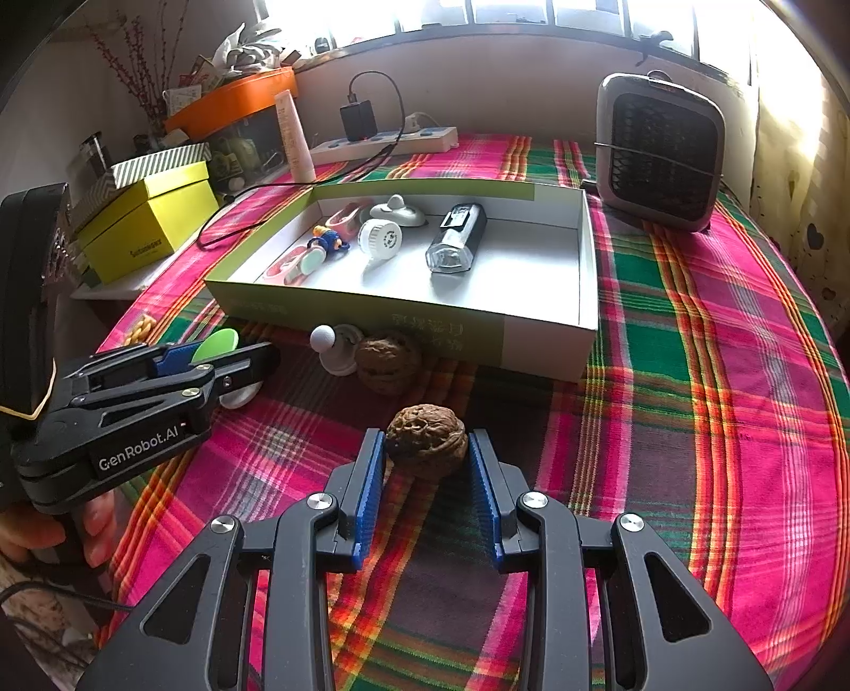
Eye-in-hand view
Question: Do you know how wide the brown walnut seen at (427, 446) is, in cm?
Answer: 2.9

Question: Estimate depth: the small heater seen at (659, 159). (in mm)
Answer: 173

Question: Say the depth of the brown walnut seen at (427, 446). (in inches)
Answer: 4.1

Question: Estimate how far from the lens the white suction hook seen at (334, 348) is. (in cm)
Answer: 15.3

